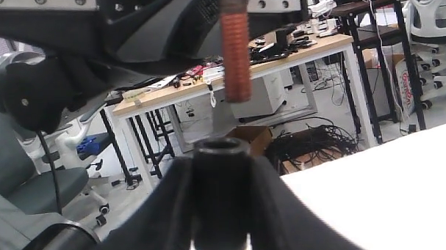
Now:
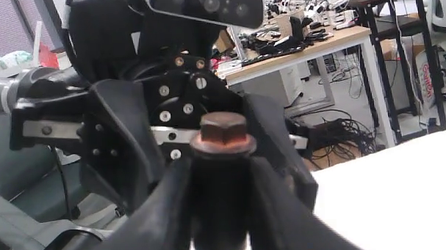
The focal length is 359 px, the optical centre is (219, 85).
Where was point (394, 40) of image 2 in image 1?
[374, 49]
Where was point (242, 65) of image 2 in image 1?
hidden
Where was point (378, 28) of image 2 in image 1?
[360, 36]
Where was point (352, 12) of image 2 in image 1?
[334, 20]
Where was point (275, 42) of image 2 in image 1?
[259, 49]
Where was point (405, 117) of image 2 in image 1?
[386, 124]
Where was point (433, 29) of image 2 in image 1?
[412, 39]
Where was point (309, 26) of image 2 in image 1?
[293, 34]
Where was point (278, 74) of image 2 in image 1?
[261, 81]
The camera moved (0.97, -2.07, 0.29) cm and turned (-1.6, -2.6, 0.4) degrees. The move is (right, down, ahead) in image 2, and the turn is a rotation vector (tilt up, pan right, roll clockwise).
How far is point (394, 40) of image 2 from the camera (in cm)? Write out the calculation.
Same point in image 1: (374, 49)
Lens distortion: small
With the camera's turn undone = (374, 49) rotated by (1.6, 2.6, -0.4) degrees = (394, 37)
Parallax in y = 37 − 40 = -3 px, too small to triangulate
Depth by eye ≈ 228.1 cm
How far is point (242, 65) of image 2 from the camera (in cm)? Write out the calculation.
Same point in image 1: hidden, so can't triangulate
Depth by eye ≈ 178.8 cm
